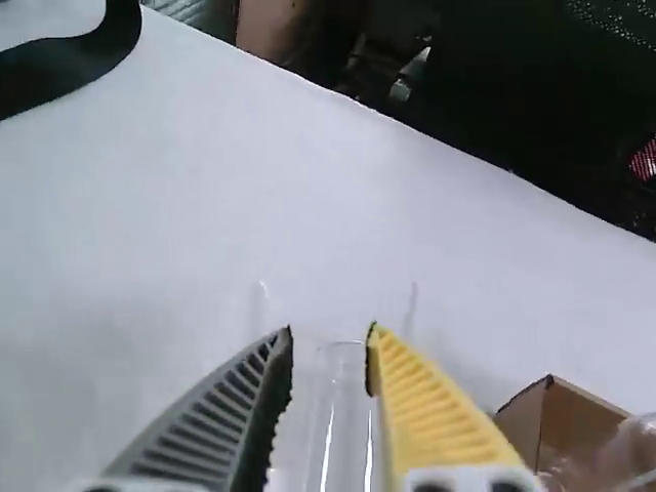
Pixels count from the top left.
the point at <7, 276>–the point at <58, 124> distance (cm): 13
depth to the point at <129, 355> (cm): 24
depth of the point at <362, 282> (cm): 31
